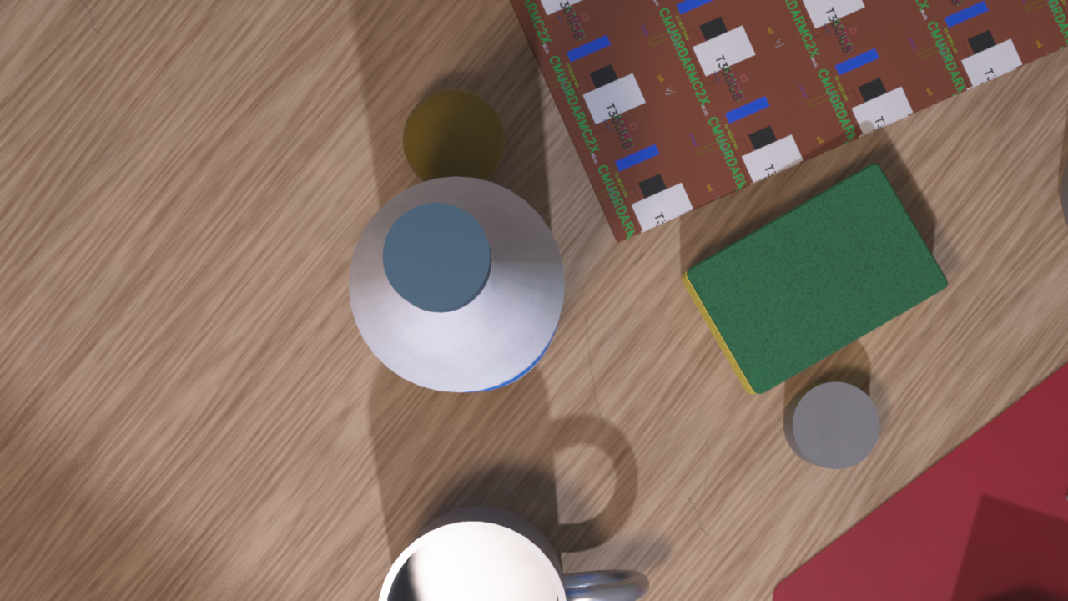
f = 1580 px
How wide does the sponge at pixel 813,280 measure? Tell me briefly.
For the sponge at pixel 813,280, the width is 0.065 meters.

teleop here, will the cylinder at pixel 831,425 fit between the pads at 0.02 meters open? (yes/no)
no

The bottle at pixel 457,285 width? Tell me briefly.
For the bottle at pixel 457,285, the width is 0.074 meters.

What size is the sponge at pixel 813,280 along its longest edge? Tell me briefly.
The span of the sponge at pixel 813,280 along its longest direction is 0.103 meters.

